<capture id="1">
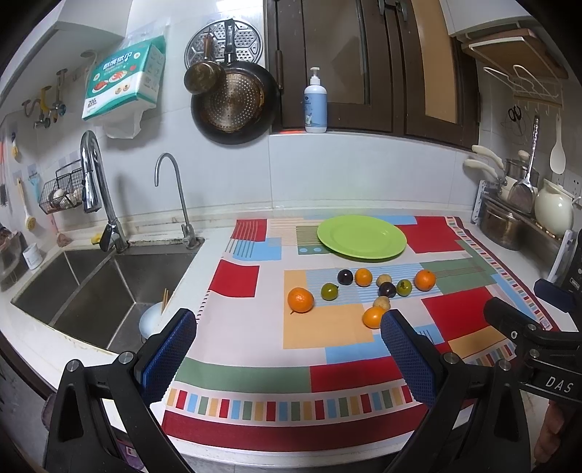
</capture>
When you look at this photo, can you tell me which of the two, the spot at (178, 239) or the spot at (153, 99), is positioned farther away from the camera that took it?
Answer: The spot at (178, 239) lies farther out.
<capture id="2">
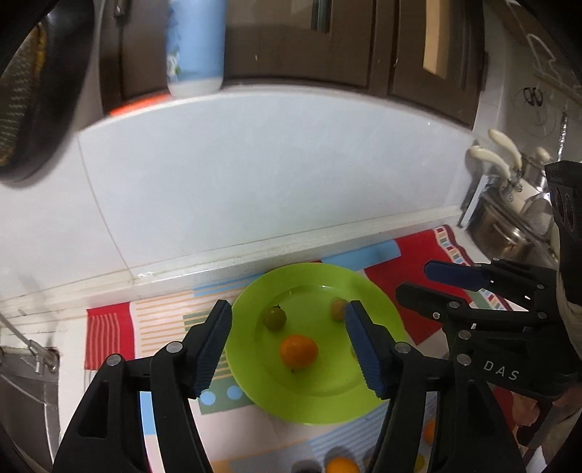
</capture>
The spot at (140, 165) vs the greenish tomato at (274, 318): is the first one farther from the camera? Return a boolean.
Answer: False
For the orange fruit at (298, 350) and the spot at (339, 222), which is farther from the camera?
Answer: The spot at (339, 222) is further away.
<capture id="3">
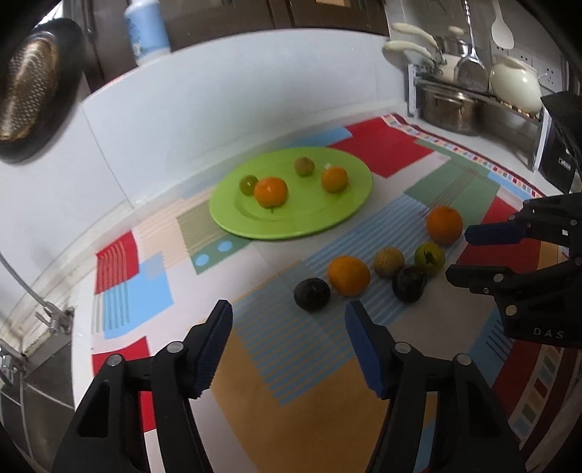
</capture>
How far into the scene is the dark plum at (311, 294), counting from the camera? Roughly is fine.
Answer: 0.16 m from the camera.
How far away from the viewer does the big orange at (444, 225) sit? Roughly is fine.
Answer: About 0.17 m from the camera.
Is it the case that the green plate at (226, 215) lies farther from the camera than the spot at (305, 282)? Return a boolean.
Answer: True
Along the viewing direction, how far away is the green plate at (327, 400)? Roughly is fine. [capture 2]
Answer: 0.19 m from the camera.
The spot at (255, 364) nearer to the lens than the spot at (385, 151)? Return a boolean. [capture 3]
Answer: True
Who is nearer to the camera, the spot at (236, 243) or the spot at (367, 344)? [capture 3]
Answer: It looks like the spot at (367, 344) is nearer.
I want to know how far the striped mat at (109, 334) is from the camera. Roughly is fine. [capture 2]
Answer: Somewhere near 0.21 m.
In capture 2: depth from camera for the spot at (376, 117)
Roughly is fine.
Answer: 0.23 m, roughly.
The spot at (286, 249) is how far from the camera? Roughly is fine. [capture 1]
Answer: 0.50 m from the camera.
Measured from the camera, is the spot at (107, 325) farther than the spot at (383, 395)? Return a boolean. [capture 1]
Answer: True
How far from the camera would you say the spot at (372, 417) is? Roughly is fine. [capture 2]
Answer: Depth: 0.18 m.
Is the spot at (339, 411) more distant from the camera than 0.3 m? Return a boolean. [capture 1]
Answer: False
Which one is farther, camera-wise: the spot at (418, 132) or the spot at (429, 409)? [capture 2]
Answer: I'd go with the spot at (418, 132).
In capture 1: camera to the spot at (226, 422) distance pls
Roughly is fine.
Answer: Estimated at 0.18 m.
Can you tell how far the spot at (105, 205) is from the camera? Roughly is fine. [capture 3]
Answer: Maybe 0.27 m.
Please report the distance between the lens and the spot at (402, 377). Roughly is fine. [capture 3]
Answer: It's about 0.06 m away.
